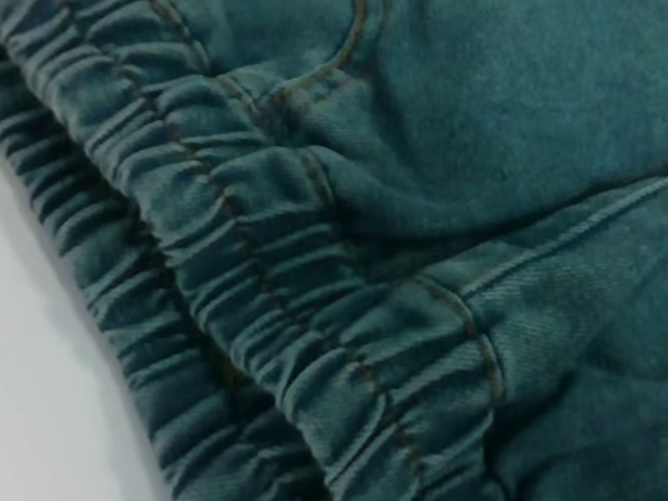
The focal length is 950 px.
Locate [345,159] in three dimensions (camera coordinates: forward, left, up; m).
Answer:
(0.228, -0.003, 0.022)

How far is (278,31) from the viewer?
252 millimetres

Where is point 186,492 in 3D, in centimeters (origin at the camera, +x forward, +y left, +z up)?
(19.3, 3.0, -5.0)

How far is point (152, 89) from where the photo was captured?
8.59 inches

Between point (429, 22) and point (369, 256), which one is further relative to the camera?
point (429, 22)

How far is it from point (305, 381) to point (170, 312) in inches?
1.48

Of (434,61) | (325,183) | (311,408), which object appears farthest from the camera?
(434,61)

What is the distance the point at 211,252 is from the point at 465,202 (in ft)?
0.228

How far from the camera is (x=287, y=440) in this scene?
0.652 feet

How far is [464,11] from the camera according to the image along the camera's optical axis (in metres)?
0.273

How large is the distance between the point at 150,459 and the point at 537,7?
174mm

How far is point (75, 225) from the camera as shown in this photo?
8.34 inches

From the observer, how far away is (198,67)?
22.9cm

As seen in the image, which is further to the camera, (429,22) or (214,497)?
(429,22)

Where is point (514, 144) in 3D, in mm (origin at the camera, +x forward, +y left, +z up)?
(251, -47, 28)

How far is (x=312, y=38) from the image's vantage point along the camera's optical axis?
0.838 ft

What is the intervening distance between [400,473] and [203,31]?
0.119 meters

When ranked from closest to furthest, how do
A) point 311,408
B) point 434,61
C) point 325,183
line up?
point 311,408 < point 325,183 < point 434,61

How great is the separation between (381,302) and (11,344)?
0.079 metres

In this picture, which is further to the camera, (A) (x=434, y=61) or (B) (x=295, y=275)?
(A) (x=434, y=61)

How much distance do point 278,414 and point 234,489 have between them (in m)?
0.018

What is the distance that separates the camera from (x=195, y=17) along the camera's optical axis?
23.7 centimetres

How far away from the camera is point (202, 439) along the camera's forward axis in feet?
0.653
